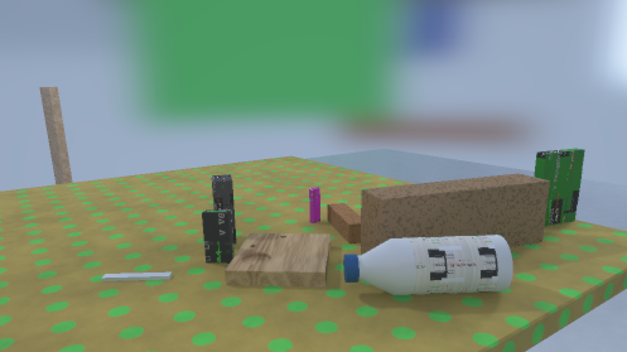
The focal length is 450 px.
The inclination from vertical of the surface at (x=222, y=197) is 0 deg.
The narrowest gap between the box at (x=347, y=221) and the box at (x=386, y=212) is 0.04 meters.
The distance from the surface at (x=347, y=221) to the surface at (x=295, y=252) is 0.12 meters.
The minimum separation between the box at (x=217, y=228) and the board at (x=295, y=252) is 0.01 meters.
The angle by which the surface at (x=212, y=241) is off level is 90 deg.
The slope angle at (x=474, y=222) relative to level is 90 deg.
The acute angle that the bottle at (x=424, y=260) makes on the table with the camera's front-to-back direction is 87 deg.
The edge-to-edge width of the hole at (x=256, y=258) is 0.04 meters.
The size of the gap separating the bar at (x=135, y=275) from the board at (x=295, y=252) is 0.07 meters.
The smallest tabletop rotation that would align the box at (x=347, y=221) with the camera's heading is 14 deg.
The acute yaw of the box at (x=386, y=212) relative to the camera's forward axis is 71 deg.
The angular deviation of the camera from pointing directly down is 78 deg.
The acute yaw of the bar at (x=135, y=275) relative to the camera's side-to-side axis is 2 deg.
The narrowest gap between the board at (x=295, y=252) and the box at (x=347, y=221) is 0.03 meters.
